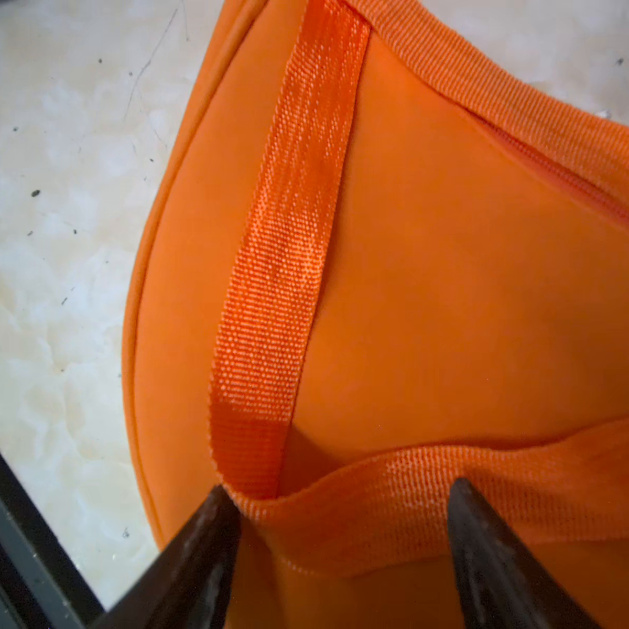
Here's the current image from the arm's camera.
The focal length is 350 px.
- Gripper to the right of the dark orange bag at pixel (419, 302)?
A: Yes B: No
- B
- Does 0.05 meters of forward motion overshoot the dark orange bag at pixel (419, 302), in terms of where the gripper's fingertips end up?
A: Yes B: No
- A
